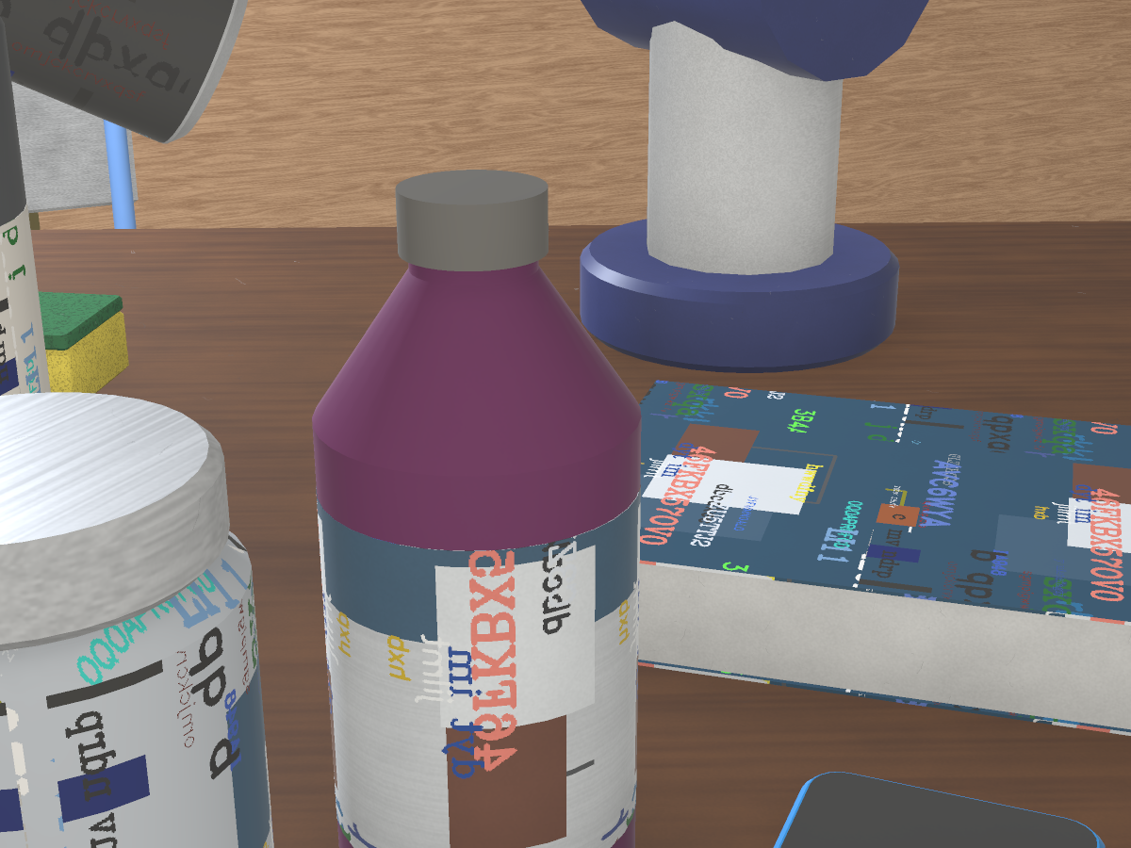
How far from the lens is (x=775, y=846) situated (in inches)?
14.64

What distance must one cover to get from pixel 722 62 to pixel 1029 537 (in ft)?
0.919

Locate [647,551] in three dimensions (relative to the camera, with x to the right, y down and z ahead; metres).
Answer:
(0.023, 0.035, 0.455)

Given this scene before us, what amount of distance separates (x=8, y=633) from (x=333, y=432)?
11.9 cm

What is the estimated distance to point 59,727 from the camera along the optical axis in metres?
0.216

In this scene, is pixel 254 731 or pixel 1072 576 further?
pixel 1072 576

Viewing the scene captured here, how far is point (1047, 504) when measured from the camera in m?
0.483

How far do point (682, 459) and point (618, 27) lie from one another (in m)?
0.268

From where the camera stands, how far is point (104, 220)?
3.297 meters

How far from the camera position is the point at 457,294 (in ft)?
1.047

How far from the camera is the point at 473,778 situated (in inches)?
13.20

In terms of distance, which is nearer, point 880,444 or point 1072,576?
point 1072,576

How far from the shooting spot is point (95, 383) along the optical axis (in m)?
0.662

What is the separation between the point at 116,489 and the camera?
22.6 cm

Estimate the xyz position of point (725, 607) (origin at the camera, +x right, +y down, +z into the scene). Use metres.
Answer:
(0.043, 0.050, 0.449)

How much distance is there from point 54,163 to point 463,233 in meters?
1.951

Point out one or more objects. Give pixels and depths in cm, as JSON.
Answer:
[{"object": "bottle", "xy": [480, 545], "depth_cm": 31.6}]

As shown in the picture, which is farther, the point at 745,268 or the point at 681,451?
the point at 745,268
